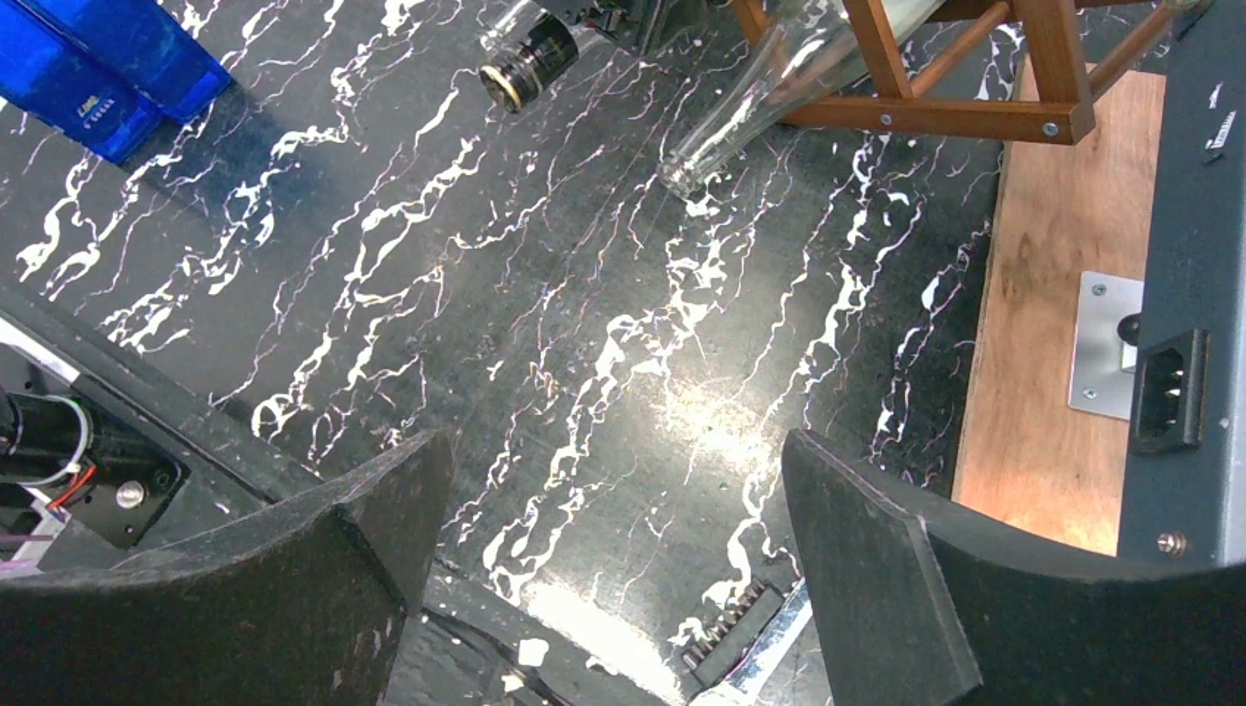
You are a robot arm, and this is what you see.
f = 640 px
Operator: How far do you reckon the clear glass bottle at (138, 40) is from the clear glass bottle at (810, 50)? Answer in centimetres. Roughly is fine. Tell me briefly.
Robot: 49 cm
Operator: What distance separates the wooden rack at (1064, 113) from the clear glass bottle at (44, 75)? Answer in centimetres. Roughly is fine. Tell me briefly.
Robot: My estimate is 65 cm.
